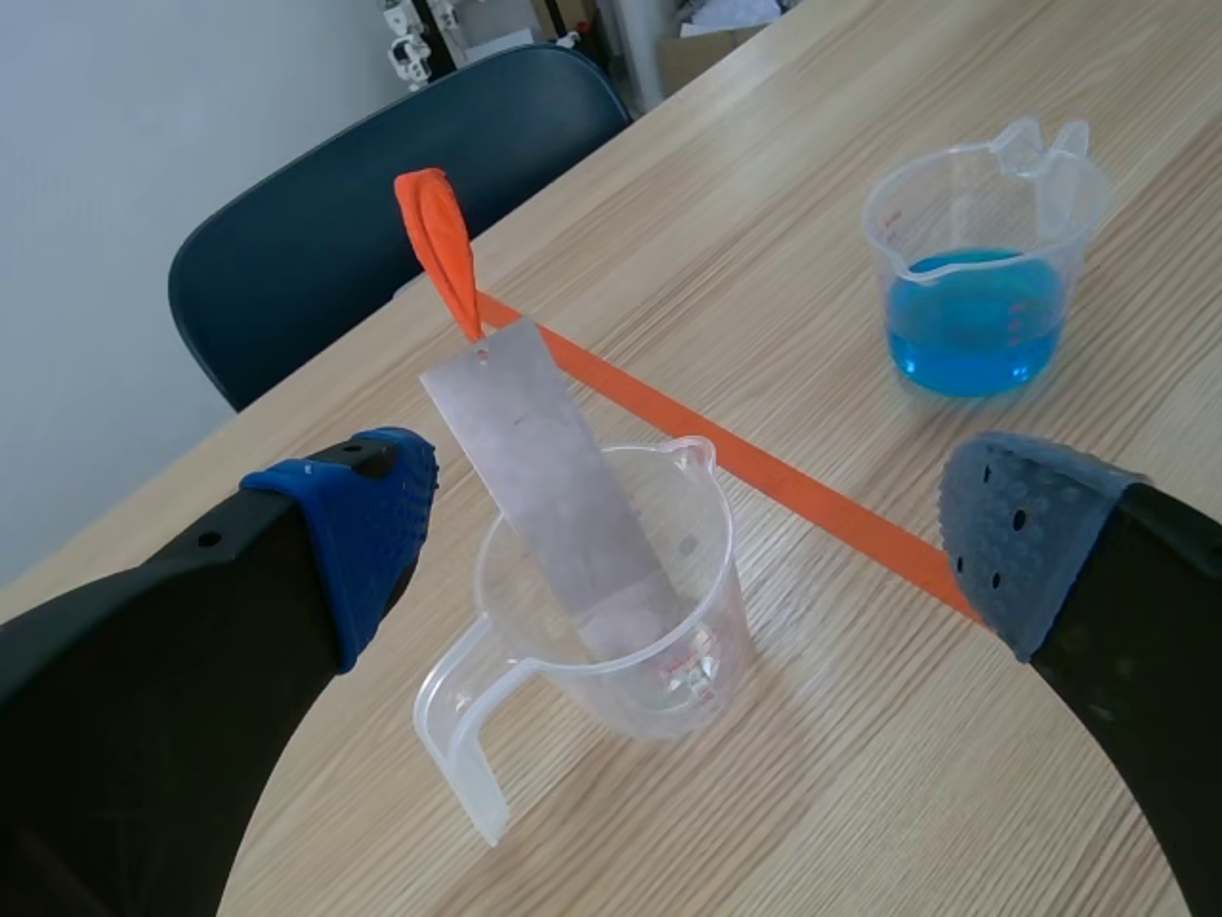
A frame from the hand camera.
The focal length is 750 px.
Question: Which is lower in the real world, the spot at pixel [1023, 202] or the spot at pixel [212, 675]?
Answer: the spot at pixel [1023, 202]

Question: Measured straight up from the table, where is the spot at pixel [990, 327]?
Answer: 2.0 inches

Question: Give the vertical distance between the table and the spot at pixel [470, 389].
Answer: 5.1 inches

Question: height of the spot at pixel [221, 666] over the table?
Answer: 8.9 inches

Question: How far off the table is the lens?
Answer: 11.1 inches

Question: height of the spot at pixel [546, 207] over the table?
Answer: 0.0 inches

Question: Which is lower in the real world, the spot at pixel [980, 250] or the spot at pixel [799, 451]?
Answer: the spot at pixel [799, 451]

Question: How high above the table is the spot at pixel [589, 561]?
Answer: 2.1 inches

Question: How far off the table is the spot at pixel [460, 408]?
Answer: 5.0 inches

